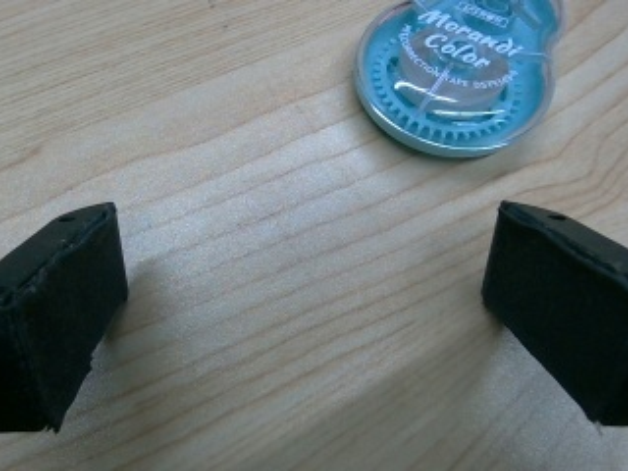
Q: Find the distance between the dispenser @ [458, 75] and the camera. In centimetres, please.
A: 10.8 cm
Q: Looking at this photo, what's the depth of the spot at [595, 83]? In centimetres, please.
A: 13.2 cm
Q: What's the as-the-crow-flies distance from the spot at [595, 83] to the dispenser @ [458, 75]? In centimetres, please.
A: 5.3 cm
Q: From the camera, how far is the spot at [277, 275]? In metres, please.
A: 0.098 m
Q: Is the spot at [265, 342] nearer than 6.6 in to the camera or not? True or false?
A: True
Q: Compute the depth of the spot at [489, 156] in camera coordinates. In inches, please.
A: 4.6 in
